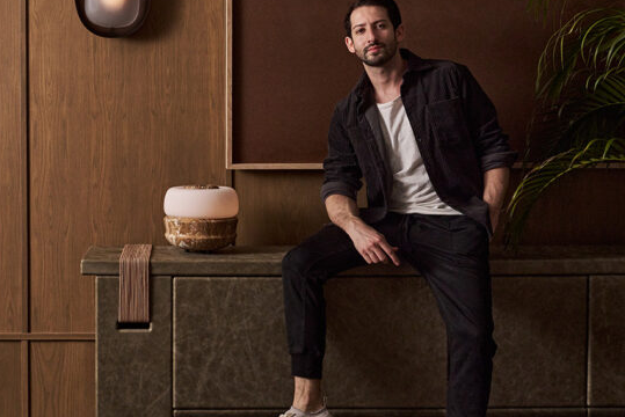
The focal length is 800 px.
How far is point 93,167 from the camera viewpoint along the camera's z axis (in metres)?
2.76

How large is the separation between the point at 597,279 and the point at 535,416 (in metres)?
0.46

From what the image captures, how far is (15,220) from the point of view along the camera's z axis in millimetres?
2731

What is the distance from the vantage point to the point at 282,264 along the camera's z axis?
2.37 m

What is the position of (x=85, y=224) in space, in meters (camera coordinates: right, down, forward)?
(-0.80, 0.06, 2.77)

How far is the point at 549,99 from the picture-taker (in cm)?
287

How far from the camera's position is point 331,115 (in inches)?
111

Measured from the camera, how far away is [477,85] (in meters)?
2.48

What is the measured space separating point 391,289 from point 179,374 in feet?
2.27

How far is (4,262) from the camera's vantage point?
8.99 ft

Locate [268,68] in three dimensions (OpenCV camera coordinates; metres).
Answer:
(-0.15, -0.49, 2.79)

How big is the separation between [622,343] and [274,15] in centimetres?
154

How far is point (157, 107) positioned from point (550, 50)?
55.0 inches

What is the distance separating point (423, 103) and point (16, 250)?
1.48 meters

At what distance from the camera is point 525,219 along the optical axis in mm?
2595

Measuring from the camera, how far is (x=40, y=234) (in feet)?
9.02

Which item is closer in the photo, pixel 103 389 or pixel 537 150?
pixel 103 389

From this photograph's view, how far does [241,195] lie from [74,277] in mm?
656

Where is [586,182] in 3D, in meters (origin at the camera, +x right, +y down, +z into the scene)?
(0.98, -0.09, 2.95)

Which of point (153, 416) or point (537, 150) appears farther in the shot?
point (537, 150)
